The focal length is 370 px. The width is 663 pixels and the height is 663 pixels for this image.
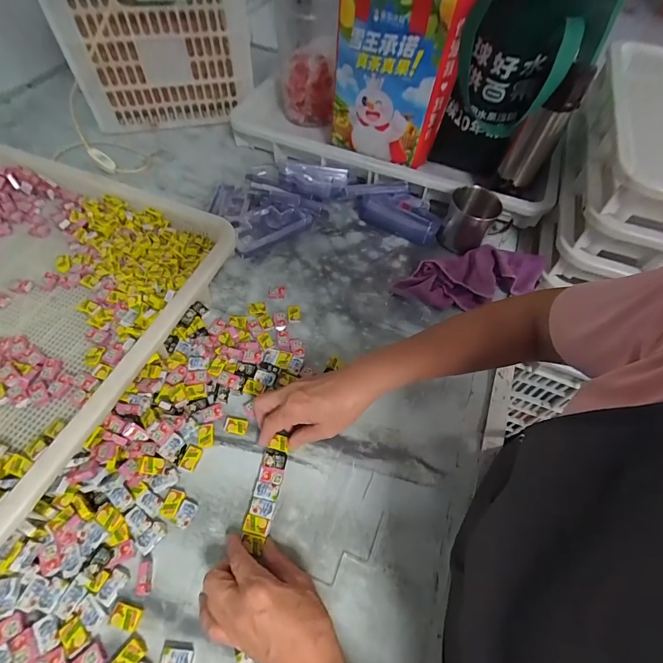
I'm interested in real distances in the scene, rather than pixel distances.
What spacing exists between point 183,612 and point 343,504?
181mm

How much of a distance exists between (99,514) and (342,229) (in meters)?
0.532

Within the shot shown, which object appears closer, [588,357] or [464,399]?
[588,357]

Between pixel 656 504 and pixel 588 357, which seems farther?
pixel 588 357

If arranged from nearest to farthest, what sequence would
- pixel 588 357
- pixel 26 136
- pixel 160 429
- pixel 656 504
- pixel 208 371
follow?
pixel 656 504 < pixel 588 357 < pixel 160 429 < pixel 208 371 < pixel 26 136

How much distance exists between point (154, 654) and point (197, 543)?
0.089m

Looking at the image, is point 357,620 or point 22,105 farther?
point 22,105

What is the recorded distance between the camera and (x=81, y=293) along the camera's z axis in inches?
20.24

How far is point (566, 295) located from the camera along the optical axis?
13.71 inches

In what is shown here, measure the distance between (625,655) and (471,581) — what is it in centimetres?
12.4

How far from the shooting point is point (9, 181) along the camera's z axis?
60.9cm

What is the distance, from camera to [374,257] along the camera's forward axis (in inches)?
24.41

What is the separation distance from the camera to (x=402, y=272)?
0.602 m

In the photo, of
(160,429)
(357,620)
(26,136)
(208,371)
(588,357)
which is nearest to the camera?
(588,357)

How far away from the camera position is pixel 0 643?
0.321 m

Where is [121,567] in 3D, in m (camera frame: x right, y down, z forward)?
(-0.206, 0.232, 0.360)

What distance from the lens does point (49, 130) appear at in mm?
796

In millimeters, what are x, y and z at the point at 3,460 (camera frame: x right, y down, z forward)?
(-335, 131, 373)

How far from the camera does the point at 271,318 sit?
1.749ft

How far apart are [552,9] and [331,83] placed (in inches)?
18.87

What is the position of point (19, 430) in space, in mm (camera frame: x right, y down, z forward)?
(-347, 110, 407)

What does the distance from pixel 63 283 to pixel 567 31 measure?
71.5 centimetres

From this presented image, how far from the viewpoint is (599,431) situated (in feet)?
0.777
